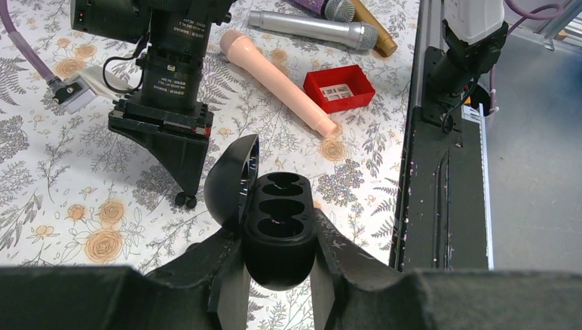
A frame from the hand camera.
Estimate the distance between the camera and the surface at (457, 261). Tell me briefly. I'd say 17.0 in.
Which is nearer in depth, the surface at (87, 60) or the surface at (83, 223)? Tell me briefly. The surface at (83, 223) is in front.
Report the depth value at the surface at (466, 23). Tell me briefly. Roughly 17.7 in.
Straight-line distance, the surface at (191, 162) to the surface at (21, 202)? Tell me briefly. 8.4 in
Tell me if the surface at (191, 162) is farther away than the surface at (128, 174). no
For this image, determine the depth of the surface at (21, 202). Tell me briefly. That's 14.5 in.
Based on this photo, what's the distance between the surface at (466, 23) and the surface at (457, 261)? Tell me briefly. Estimated: 12.7 in.
